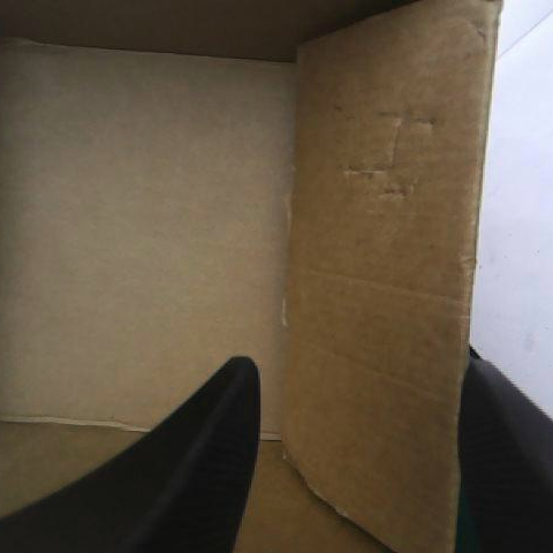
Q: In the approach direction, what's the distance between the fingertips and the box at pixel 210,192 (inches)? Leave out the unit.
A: 6.4
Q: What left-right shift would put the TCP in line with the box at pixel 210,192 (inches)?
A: 2.8 to the left
